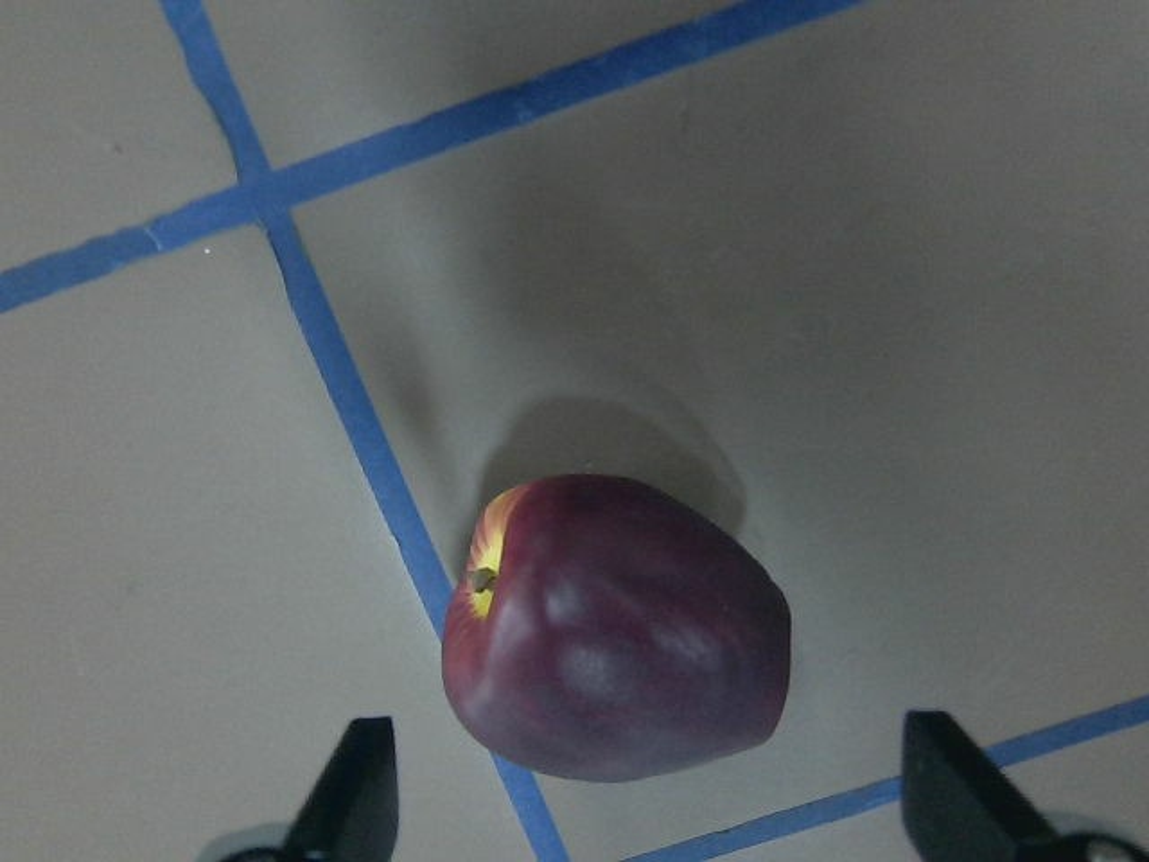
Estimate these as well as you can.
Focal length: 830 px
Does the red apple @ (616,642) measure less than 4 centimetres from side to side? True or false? false
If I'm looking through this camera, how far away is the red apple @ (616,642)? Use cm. 18.1
